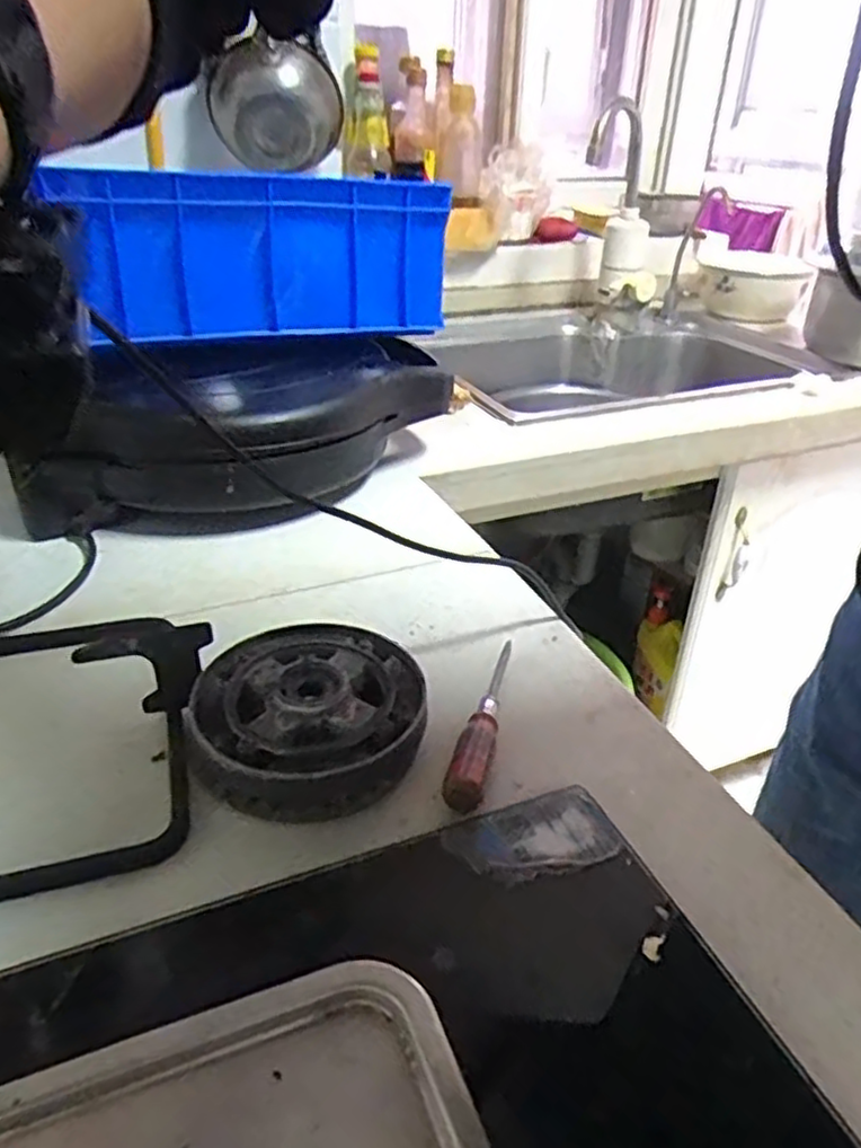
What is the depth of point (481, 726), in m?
0.440
